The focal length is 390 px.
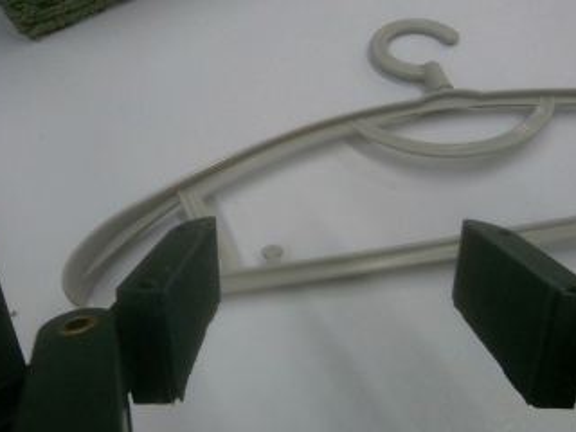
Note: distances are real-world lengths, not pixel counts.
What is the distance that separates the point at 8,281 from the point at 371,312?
0.599ft

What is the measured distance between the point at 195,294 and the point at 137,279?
14 millimetres

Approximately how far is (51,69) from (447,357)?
0.315m

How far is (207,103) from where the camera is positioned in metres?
0.258

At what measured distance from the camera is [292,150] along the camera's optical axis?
0.227 m

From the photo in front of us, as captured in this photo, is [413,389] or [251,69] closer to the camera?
[413,389]

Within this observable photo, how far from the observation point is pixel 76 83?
0.908ft

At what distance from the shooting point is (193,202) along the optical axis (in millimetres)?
201

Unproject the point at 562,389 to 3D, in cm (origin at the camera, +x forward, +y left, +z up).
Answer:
(6.9, -5.0, -3.2)

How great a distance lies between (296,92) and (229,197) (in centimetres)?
8.8

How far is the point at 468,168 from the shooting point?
0.707ft

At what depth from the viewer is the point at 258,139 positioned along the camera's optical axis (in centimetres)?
23.8

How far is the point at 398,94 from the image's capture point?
0.249 meters

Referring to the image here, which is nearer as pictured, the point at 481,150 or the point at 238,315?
the point at 238,315

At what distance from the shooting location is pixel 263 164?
22.8 cm

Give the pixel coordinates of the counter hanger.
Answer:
(353,261)

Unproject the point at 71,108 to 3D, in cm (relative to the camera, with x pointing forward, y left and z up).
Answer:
(26.4, 14.4, 7.1)

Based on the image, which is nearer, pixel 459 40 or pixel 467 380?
pixel 467 380
